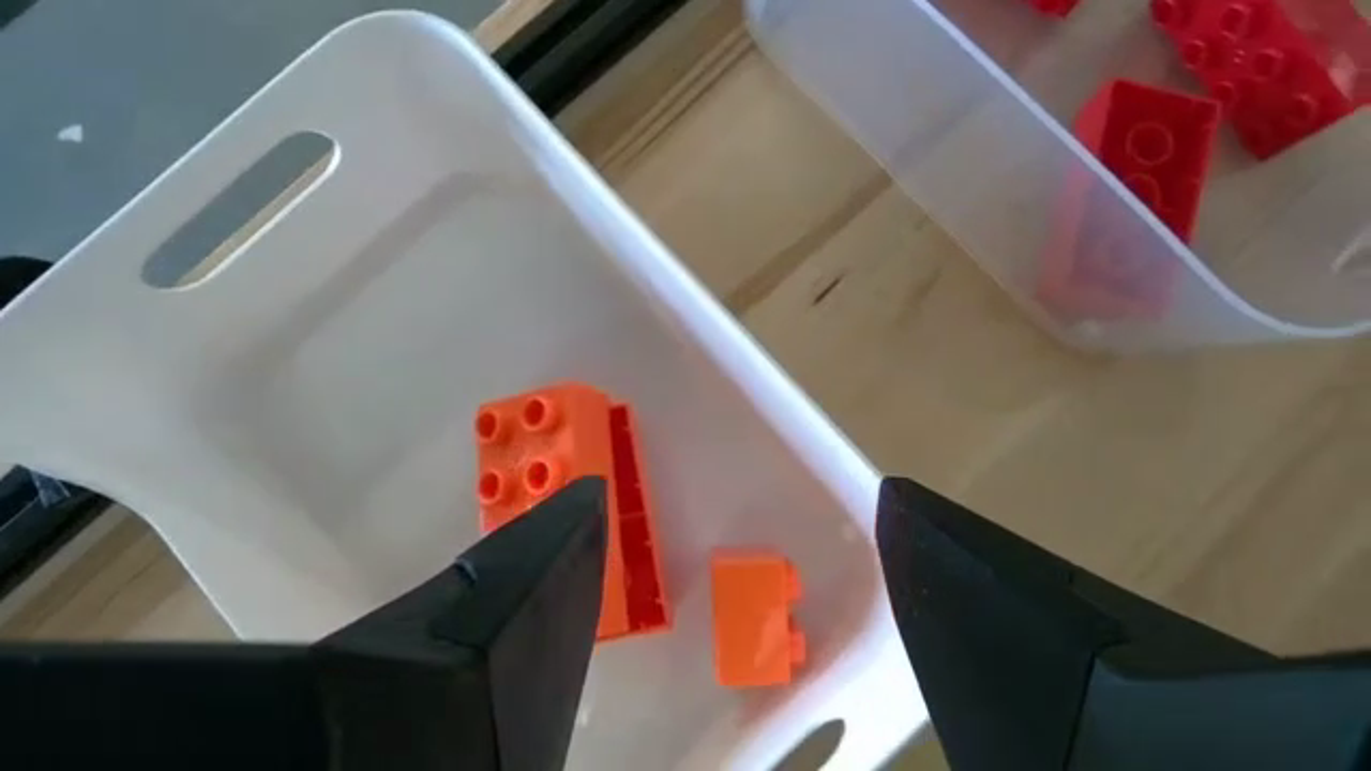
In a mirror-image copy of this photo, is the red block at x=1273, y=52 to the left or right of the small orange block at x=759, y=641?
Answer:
Left.
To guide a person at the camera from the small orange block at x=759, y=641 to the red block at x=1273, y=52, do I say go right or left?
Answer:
Right.
